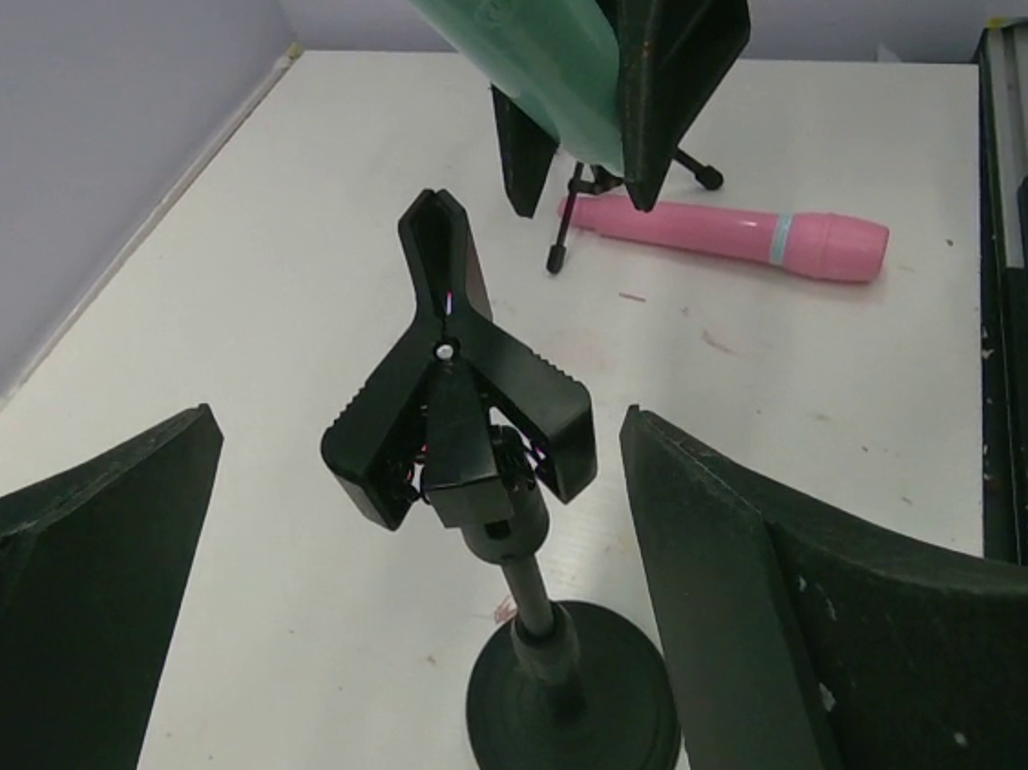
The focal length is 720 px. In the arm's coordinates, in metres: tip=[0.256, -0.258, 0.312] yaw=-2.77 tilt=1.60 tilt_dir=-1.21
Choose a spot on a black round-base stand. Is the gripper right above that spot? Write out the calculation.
Black round-base stand: pixel (612, 719)
Spot straight below the gripper: (417, 430)
Offset right in the picture ≈ 0.022 m
Offset up in the picture ≈ 0.010 m (as if seen from straight overhead; perspective puts the point's pixel below the landing spot)
Picture right, in the arm's axes = (cos(yaw), sin(yaw)) = (cos(-2.77), sin(-2.77)) = (-0.932, -0.363)
Picture up, in the arm's axes = (-sin(yaw), cos(yaw)) = (0.363, -0.932)
Move = offset right * picture right + offset up * picture up = 0.022 * (-0.932, -0.363) + 0.010 * (0.363, -0.932) = (-0.017, -0.017) m
Goal = tip + move = (0.256, -0.258) + (-0.017, -0.017) = (0.239, -0.275) m
Length of the move = sqrt((-0.017)^2 + (-0.017)^2) = 0.024 m
Lined up (within 0.02 m)? 0.024 >= 0.02, so no
